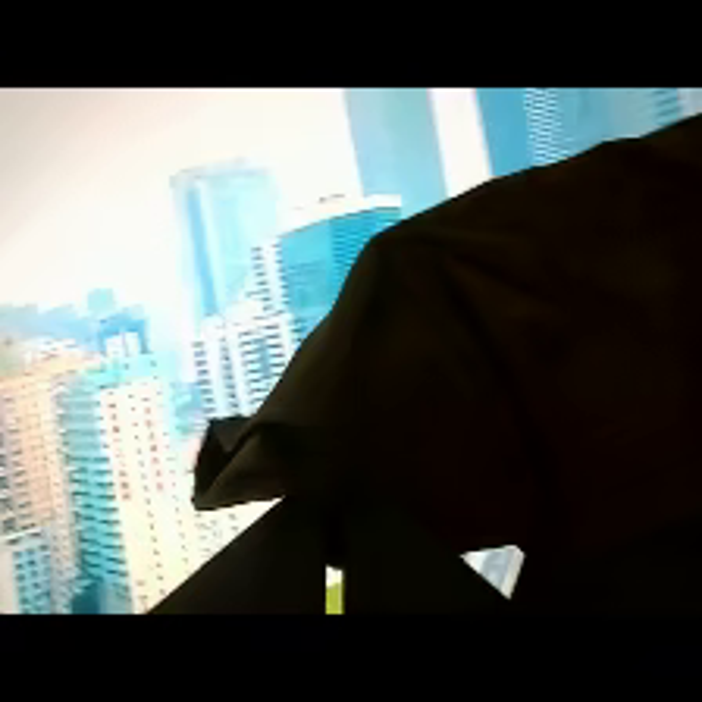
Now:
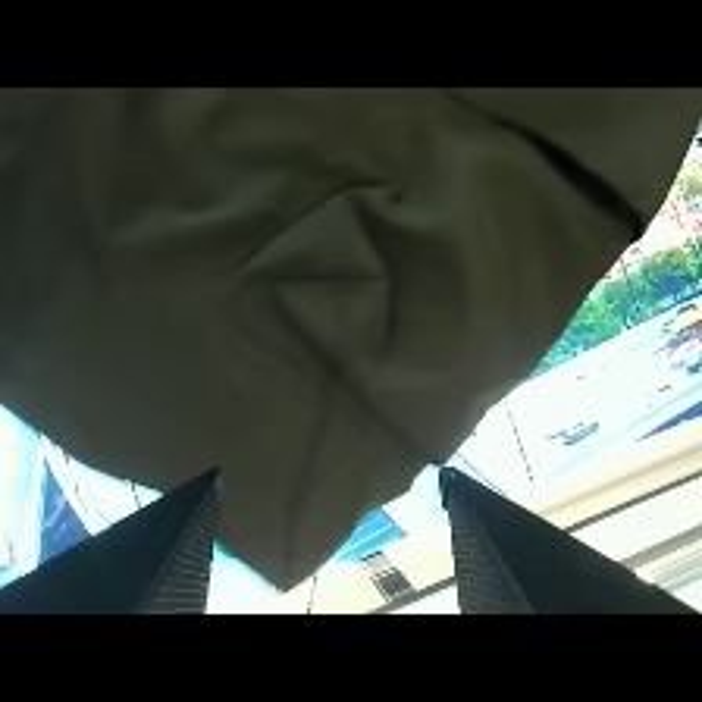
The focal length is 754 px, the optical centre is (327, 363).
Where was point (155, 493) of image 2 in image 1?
out of view
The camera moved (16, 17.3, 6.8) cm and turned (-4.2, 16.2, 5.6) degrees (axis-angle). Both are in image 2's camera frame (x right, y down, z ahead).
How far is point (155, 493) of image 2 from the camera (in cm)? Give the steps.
Same point in image 1: out of view, so can't triangulate
Depth ≈ 35.6 cm
